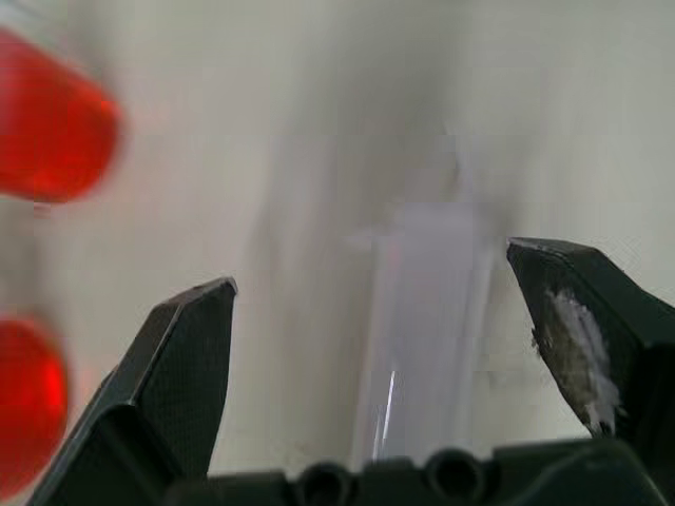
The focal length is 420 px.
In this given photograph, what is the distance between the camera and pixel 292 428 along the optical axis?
12.7cm

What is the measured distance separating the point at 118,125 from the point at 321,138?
82mm

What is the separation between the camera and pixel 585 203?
0.392 feet

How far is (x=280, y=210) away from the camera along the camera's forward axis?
14.6 cm

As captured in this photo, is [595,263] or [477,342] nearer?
[595,263]

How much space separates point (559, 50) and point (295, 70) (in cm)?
8.7

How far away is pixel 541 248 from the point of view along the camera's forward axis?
84mm

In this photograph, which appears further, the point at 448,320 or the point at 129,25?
the point at 129,25

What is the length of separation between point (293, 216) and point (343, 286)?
1.20 inches

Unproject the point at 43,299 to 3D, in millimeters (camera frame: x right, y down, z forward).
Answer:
(-114, 19, 162)

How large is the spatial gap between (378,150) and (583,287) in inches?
3.29

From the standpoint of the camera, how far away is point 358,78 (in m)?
0.144

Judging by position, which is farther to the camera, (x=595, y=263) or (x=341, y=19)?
(x=341, y=19)

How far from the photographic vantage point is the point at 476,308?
0.115 meters

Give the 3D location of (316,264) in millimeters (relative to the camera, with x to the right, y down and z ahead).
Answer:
(-5, 4, 138)

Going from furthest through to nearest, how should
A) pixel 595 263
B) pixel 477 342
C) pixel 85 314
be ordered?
pixel 85 314, pixel 477 342, pixel 595 263

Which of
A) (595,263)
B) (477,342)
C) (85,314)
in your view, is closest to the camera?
(595,263)

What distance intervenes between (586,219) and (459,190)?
37 millimetres

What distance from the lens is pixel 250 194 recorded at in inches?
5.87

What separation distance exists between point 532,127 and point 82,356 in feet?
0.576

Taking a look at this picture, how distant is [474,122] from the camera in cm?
13.0

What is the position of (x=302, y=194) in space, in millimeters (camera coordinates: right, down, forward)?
(-10, -20, 144)

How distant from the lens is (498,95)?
0.425ft
